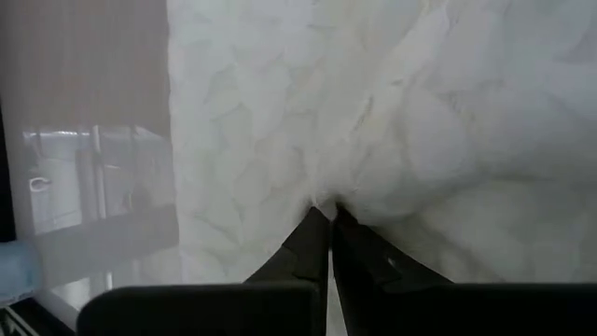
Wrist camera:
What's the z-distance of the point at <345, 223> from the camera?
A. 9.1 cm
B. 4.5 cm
A

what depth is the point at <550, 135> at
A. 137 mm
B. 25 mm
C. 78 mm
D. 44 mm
C

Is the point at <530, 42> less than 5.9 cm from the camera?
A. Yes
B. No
B

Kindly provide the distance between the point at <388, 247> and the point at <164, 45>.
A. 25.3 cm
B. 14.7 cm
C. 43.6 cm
B

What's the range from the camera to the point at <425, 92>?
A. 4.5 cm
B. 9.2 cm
B

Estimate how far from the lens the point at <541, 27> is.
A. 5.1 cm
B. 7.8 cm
B

